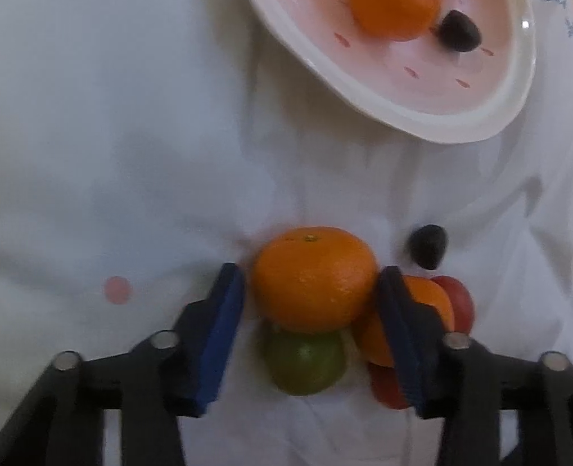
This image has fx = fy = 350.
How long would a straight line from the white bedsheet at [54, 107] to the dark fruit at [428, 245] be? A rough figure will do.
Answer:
158 mm
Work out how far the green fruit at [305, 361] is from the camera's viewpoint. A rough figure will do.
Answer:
119 mm
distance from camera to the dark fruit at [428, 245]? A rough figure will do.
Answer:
150 mm
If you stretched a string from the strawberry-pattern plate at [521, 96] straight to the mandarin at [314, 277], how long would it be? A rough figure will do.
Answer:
150 mm
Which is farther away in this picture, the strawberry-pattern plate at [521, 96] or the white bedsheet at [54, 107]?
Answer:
the strawberry-pattern plate
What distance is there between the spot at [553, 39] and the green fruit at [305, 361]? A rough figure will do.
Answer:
268 mm
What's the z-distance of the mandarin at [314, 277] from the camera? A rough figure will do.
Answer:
109 mm
